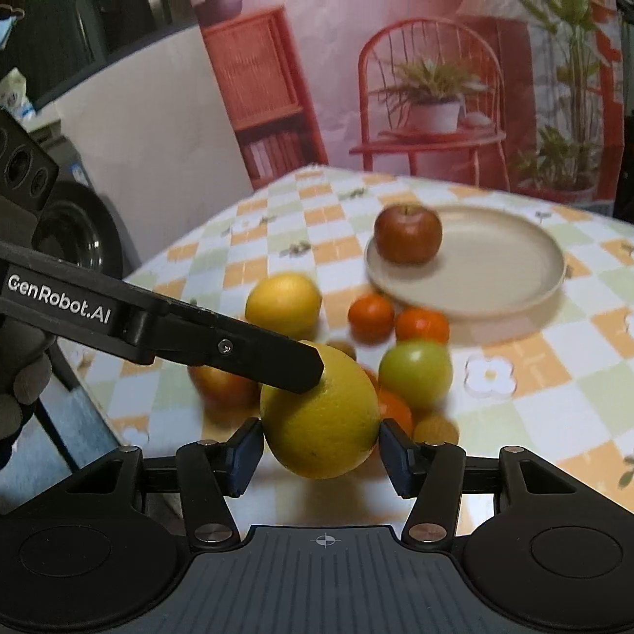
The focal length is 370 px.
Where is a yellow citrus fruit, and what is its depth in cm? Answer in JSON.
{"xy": [323, 432], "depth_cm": 12.9}
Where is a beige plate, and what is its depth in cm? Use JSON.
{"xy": [496, 265], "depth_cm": 32.2}
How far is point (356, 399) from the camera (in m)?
0.135
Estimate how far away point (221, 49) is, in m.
0.643
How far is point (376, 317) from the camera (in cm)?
28.0
